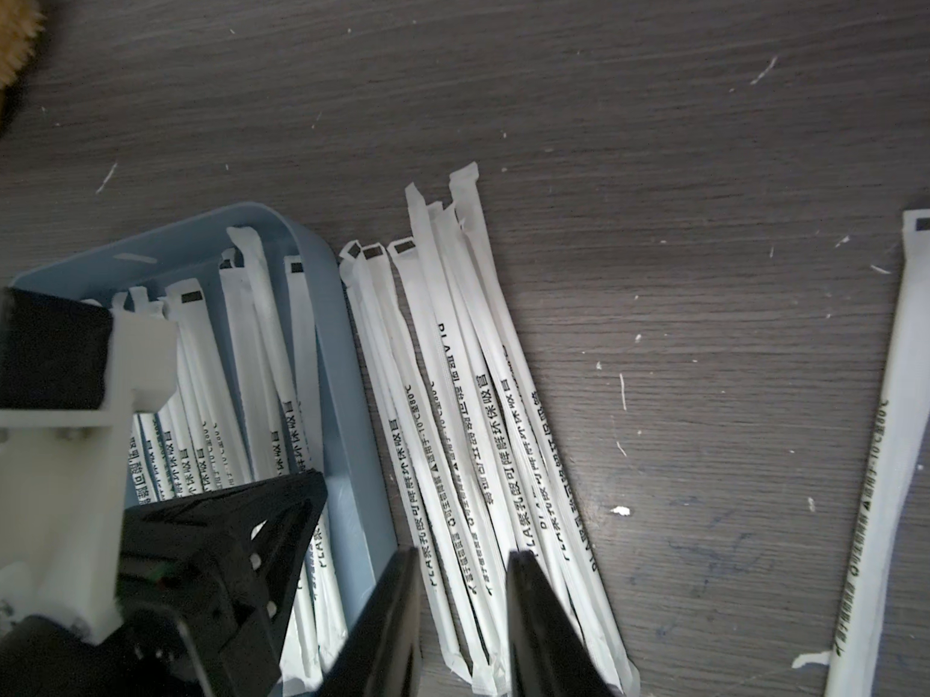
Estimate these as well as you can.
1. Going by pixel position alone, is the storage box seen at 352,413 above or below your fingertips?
above
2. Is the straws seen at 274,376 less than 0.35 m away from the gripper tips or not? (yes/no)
yes
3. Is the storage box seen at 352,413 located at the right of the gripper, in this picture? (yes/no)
no
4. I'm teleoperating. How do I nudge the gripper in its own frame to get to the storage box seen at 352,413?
0.063 m left, 0.034 m down and 0.102 m forward
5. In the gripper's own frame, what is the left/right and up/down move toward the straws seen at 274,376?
0.115 m left and 0.032 m down
